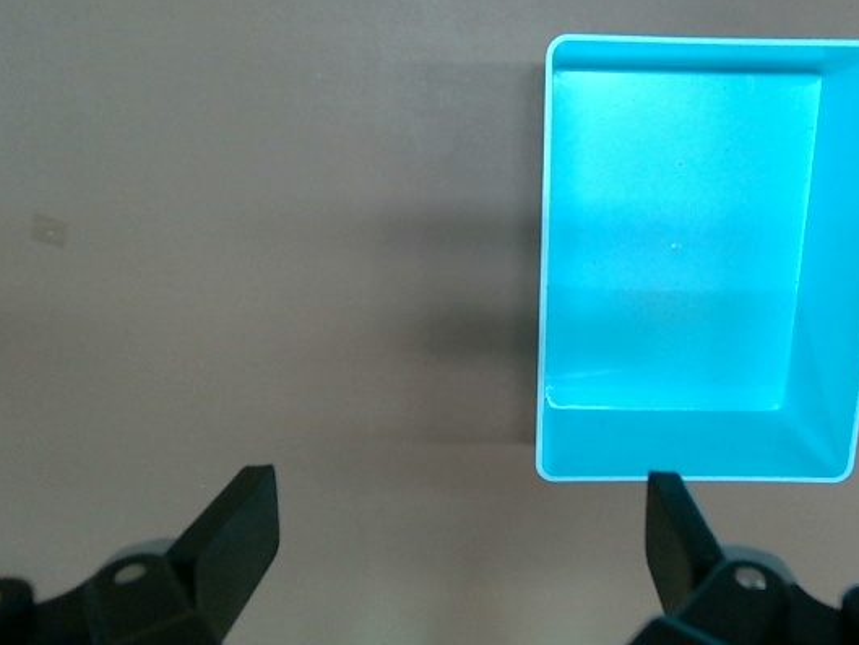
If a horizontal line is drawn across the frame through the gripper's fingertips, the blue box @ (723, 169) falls above it.
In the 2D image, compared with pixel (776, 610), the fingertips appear higher.
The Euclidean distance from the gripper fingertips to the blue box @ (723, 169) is 430 mm.
